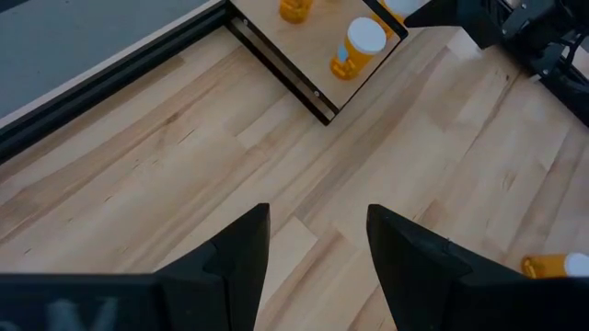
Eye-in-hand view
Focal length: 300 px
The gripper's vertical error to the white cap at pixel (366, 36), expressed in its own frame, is three inches up.
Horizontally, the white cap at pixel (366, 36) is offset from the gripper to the right.
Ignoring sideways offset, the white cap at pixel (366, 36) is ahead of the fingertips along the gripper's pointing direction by ten inches.
